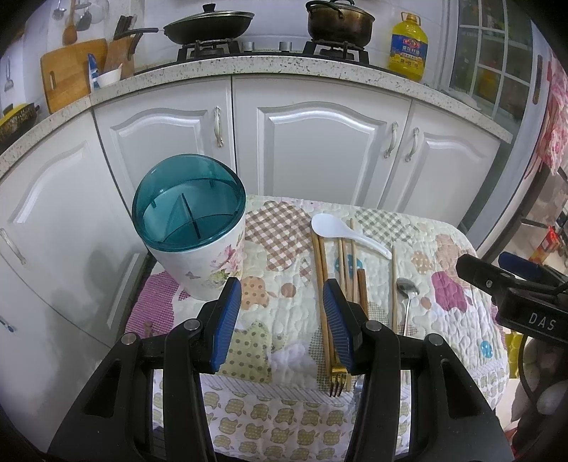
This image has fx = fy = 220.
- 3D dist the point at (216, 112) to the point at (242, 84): 9.1 cm.
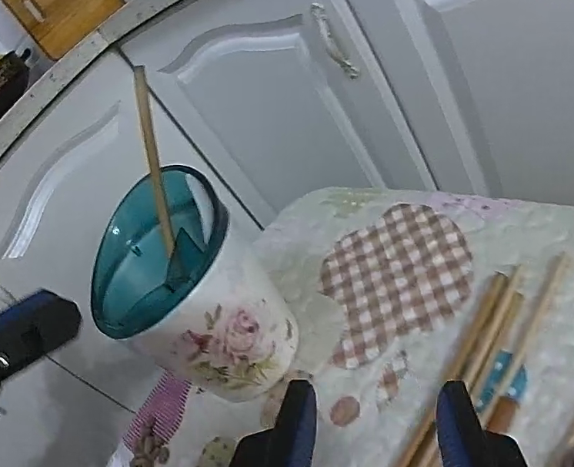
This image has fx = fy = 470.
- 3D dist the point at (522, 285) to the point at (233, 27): 50.4 cm.
